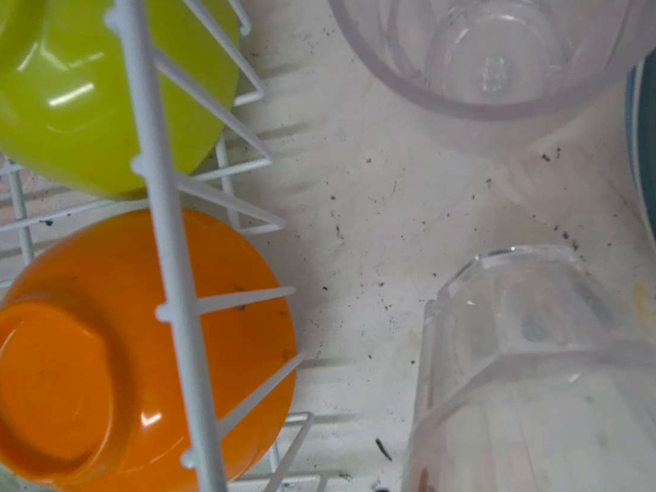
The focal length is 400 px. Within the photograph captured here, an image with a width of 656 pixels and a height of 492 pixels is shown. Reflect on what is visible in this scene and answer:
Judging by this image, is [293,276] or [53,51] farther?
[293,276]

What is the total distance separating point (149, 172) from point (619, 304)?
165mm

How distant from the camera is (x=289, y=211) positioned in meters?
0.200

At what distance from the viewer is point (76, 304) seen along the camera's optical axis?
13.9 centimetres

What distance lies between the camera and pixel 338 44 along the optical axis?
0.630ft

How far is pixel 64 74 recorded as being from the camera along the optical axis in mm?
148

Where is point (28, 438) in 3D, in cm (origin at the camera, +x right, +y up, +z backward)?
(-9.4, -5.9, -14.7)

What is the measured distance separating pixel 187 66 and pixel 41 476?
0.135 meters

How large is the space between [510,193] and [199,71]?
0.128 m

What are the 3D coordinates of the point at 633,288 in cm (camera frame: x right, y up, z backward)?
(12.4, -1.6, -14.1)

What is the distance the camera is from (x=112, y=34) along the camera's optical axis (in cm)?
14.7

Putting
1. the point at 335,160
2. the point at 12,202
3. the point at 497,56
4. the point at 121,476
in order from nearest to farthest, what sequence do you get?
1. the point at 121,476
2. the point at 497,56
3. the point at 335,160
4. the point at 12,202

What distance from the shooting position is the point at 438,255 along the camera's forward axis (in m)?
0.173

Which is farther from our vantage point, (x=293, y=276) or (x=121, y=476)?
(x=293, y=276)

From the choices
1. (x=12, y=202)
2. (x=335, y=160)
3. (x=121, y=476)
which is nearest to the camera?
(x=121, y=476)

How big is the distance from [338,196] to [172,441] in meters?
0.111

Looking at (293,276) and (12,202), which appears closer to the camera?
(293,276)

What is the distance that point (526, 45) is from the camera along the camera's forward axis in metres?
0.159

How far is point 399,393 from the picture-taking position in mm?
179

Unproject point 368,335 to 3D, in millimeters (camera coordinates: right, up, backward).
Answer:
(20, -40, -185)

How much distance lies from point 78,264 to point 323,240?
9.0 cm

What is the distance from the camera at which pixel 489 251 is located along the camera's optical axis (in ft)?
0.541

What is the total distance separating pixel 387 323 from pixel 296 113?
0.332 ft
